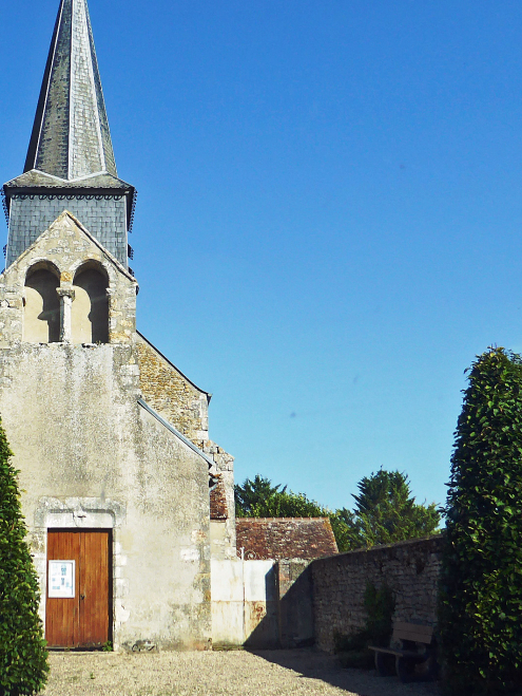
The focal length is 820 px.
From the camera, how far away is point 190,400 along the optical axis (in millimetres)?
21989

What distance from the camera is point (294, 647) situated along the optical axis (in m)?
17.2

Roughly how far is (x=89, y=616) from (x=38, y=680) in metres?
9.04

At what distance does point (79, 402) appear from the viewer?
16267mm

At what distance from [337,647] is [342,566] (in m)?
1.39

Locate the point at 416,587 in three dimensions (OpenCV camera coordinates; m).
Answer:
(2.26, 3.48, 12.34)

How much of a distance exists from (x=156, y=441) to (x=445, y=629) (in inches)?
362

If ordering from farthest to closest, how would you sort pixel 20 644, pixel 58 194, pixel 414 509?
pixel 414 509, pixel 58 194, pixel 20 644

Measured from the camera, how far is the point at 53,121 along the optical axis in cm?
2051

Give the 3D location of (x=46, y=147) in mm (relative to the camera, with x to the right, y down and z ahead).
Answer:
(-5336, -4987, 20109)

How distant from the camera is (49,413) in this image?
16.1m

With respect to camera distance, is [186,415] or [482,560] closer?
[482,560]

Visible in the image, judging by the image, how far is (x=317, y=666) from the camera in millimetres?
13823

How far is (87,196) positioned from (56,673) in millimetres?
10626

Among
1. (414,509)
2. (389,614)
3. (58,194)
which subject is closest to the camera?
(389,614)

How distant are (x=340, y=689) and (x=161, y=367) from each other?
12.3 m

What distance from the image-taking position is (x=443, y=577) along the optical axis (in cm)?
814

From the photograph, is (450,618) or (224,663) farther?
(224,663)

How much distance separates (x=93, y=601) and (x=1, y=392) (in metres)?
4.35

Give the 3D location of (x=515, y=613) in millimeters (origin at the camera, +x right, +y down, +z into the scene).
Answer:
(2213, 2297, 7393)

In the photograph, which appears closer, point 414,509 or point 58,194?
point 58,194

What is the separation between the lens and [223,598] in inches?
670

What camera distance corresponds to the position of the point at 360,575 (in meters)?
14.6
